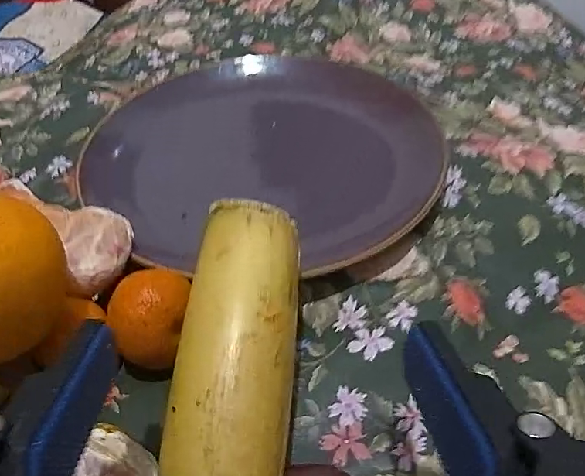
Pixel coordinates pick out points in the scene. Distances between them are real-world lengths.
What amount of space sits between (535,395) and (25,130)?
12.53 inches

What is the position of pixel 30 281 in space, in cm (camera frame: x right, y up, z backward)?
(-7.8, -1.4, -12.7)

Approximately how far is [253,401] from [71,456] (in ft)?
0.182

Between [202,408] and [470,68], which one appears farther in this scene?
[470,68]

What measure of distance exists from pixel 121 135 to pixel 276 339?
183mm

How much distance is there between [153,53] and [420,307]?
38.5cm

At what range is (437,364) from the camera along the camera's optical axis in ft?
0.310

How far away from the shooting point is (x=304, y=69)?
0.994 feet

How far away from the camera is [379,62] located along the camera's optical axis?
423 mm

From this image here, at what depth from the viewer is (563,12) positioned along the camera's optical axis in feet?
3.888

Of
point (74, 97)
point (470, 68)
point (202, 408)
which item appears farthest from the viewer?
point (470, 68)

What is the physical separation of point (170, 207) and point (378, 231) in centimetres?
10.1

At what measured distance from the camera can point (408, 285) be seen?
0.625ft

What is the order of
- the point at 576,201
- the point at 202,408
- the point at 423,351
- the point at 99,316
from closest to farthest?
the point at 423,351, the point at 202,408, the point at 99,316, the point at 576,201

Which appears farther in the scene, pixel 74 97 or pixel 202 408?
pixel 74 97

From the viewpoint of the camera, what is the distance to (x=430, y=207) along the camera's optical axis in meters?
0.203

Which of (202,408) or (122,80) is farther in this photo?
(122,80)

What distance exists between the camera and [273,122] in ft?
0.921

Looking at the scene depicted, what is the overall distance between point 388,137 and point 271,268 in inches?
5.56

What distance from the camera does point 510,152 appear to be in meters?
0.262

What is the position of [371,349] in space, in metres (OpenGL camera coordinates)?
(0.029, -0.040, -0.169)

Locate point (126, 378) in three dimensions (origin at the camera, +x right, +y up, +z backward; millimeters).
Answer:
(-61, -53, -165)

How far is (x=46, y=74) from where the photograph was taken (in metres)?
0.344
